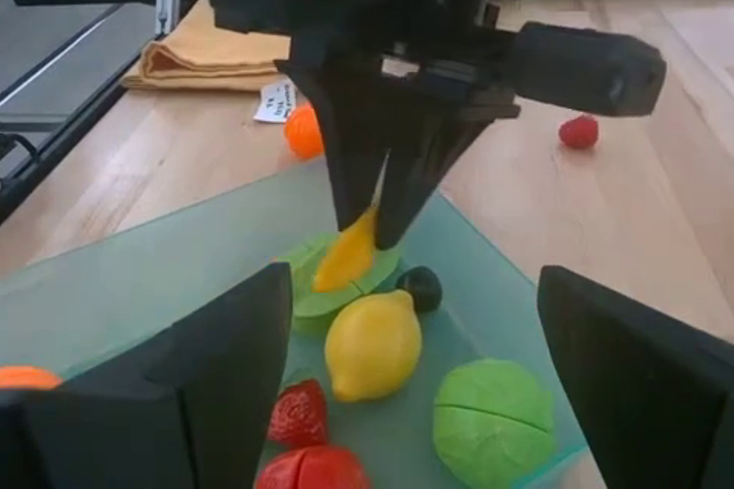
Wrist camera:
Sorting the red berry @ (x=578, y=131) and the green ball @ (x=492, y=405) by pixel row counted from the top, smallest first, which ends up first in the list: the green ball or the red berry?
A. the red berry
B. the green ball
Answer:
A.
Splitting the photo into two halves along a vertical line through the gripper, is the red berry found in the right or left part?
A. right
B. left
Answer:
A.
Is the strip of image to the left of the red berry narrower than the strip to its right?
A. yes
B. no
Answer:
B.
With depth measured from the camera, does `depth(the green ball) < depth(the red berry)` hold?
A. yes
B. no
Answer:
A.
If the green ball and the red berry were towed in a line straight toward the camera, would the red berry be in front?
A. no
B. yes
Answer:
A.
